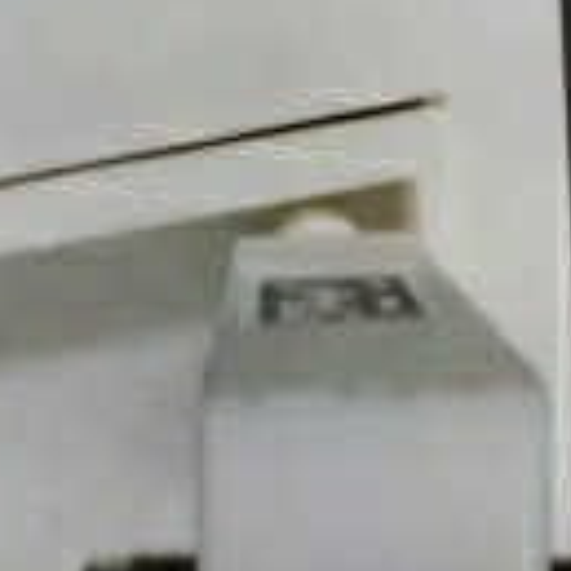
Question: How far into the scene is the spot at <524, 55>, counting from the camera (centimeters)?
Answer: The camera is 11.7 cm from the spot at <524, 55>.

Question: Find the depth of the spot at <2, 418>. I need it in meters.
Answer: The spot at <2, 418> sits about 0.153 m away.

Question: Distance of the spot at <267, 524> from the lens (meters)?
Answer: Depth: 0.058 m.

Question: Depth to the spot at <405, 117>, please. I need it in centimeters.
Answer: 11.9 cm from the camera.

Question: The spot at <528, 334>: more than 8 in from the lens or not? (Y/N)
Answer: N.

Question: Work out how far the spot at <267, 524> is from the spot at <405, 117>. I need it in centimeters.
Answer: I get 7.0 cm.

